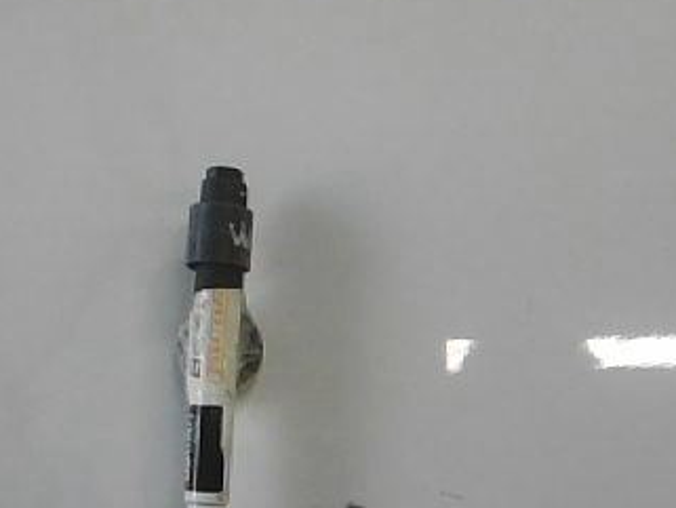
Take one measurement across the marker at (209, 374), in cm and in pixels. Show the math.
Physical size ≈ 1.7 cm
Endpoints: (185, 373), (235, 377)
Apparent size = √((235 − 185)² + (377 − 373)²) = 50 px
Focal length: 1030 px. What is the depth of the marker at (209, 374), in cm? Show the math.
Depth = focal length × physical size ÷ apparent size = 1030 × 1.7 ÷ 50 = 35.0 cm
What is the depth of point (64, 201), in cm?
37.3
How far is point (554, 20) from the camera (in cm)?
37.1
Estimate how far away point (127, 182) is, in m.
0.373
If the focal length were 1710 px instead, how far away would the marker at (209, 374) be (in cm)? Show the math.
Depth = focal length × physical size ÷ apparent size = 1710 × 1.7 ÷ 50 = 58.1 cm
